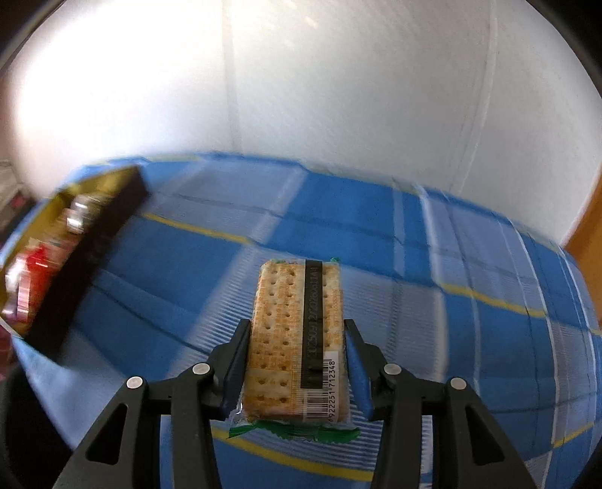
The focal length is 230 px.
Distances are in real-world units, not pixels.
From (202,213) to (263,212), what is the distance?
0.236 feet

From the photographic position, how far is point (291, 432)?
0.272ft

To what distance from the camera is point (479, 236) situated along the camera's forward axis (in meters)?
0.225

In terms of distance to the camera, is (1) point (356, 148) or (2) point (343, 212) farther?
(1) point (356, 148)

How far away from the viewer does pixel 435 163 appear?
291 mm

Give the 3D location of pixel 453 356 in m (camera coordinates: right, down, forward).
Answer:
(0.121, 0.072, 0.138)

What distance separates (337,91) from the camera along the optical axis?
0.261m

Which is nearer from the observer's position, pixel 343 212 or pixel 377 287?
pixel 377 287

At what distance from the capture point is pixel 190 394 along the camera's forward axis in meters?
0.061

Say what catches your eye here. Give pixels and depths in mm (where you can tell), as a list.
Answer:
- clear cracker packet (297, 338)
- tin (94, 240)
- cloth (376, 244): 216 mm

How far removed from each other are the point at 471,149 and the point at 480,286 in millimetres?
227

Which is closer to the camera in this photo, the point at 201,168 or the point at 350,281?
the point at 350,281

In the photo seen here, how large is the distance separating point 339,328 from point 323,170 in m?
0.261

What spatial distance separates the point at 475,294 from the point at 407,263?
0.079 metres

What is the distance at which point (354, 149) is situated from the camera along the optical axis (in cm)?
32.4

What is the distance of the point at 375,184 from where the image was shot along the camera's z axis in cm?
28.8

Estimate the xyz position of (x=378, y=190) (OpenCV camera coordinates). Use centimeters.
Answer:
(10.6, -9.4, 27.8)

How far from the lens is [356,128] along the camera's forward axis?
297mm
